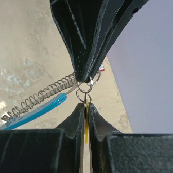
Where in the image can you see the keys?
(86, 126)

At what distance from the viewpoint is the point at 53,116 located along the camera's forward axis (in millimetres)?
517

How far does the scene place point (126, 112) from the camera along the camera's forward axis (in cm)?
78.6

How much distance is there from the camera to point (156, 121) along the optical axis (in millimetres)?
676

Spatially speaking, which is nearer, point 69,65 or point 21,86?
point 21,86

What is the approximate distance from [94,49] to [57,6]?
2.16 inches

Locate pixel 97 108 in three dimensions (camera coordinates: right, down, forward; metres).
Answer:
(0.051, 0.100, 0.660)

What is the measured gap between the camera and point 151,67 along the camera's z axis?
632 mm

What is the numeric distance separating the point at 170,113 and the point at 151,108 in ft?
0.281

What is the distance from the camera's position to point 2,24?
470 millimetres

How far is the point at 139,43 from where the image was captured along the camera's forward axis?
644mm

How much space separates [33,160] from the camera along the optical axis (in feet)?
0.097

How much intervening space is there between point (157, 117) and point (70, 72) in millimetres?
458

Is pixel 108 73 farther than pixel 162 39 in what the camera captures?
Yes

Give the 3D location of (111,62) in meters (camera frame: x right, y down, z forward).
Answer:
(0.135, -0.129, 0.778)

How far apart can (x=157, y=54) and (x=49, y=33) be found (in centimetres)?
46.2

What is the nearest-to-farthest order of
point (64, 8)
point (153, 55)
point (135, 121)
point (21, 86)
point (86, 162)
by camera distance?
point (64, 8) → point (21, 86) → point (86, 162) → point (153, 55) → point (135, 121)

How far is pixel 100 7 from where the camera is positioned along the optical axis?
0.101m
